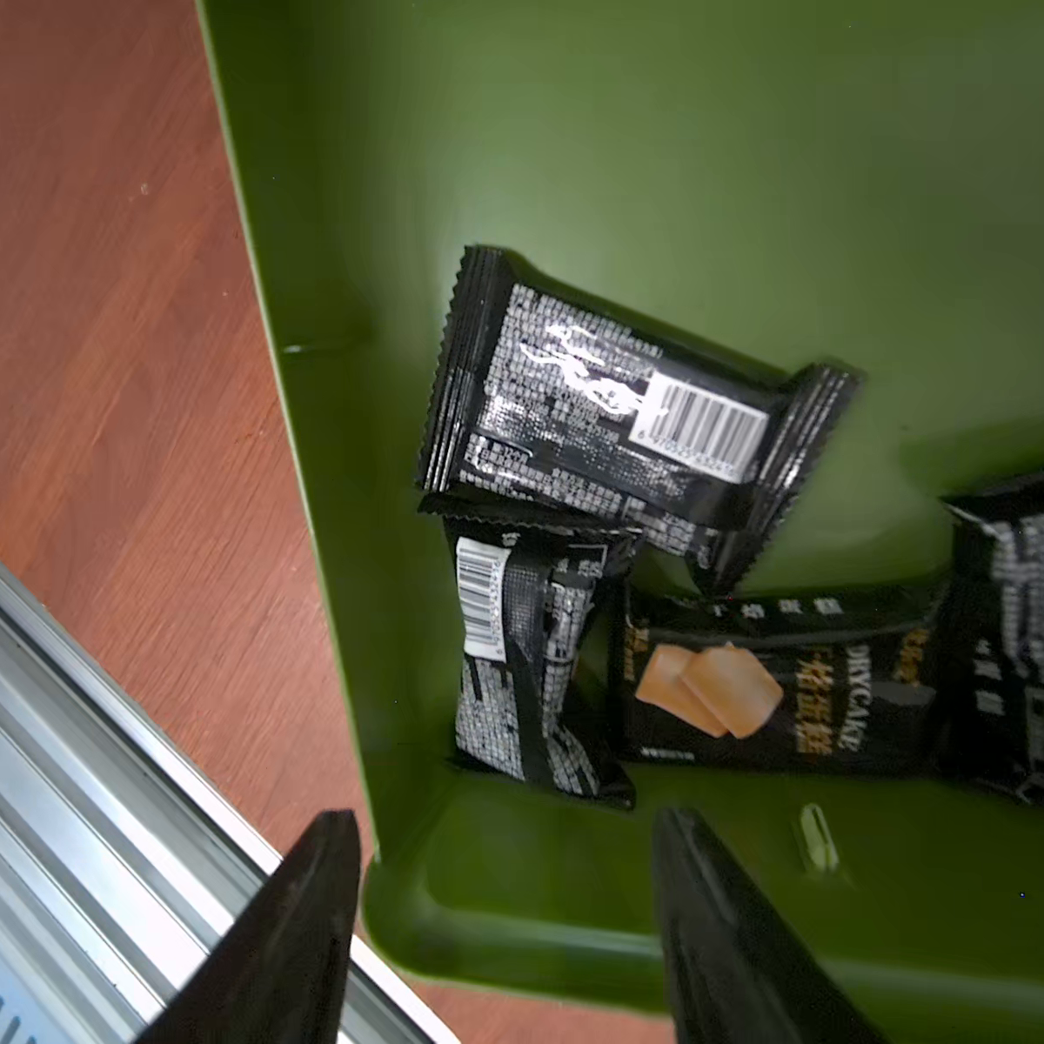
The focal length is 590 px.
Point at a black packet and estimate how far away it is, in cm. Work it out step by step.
Location: (552, 378)
Edge pixels: (439, 363), (799, 489)
Apparent size = sqrt((799 - 439)^2 + (489 - 363)^2) = 381 px
Physical size: about 8.6 cm
Depth = focal length * physical size / apparent size = 590 * 8.6 / 381 = 13.3 cm
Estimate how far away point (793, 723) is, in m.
0.138
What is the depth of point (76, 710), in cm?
25.8
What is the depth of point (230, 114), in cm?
10.0
